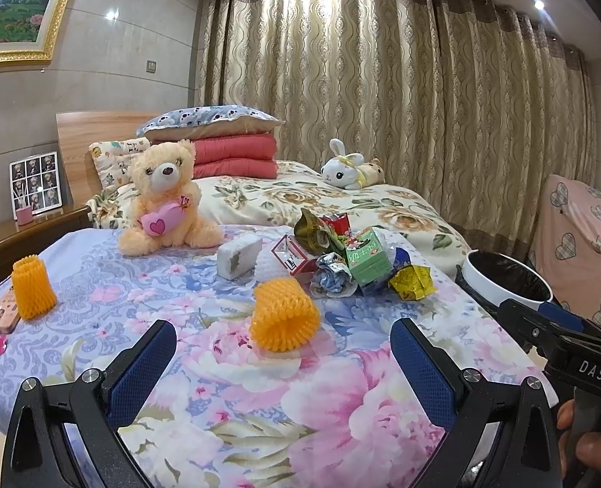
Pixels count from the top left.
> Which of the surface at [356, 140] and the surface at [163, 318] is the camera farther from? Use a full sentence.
Measured from the camera, the farther of the surface at [356, 140] and the surface at [163, 318] is the surface at [356, 140].
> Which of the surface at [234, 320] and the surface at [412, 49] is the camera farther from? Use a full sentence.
Measured from the camera, the farther of the surface at [234, 320] and the surface at [412, 49] is the surface at [412, 49].
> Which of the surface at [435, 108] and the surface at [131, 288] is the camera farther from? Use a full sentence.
Measured from the camera, the farther of the surface at [435, 108] and the surface at [131, 288] is the surface at [435, 108].
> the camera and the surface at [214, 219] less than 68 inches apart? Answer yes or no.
yes
